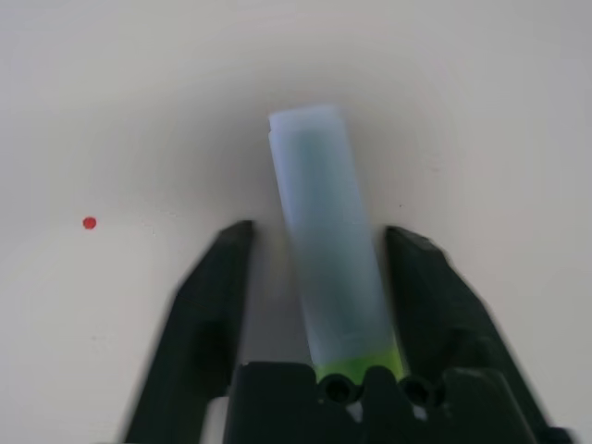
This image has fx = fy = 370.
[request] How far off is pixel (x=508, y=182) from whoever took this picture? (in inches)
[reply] approx. 4.5 inches
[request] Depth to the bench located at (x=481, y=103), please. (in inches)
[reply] approx. 4.6 inches
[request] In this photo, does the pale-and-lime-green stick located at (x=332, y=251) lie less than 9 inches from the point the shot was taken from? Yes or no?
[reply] yes
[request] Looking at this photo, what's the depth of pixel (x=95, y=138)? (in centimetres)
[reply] approx. 11.7 centimetres
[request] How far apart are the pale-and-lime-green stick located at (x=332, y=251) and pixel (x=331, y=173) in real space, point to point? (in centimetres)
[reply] approx. 2.5 centimetres
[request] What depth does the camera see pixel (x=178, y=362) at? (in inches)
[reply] approx. 2.6 inches
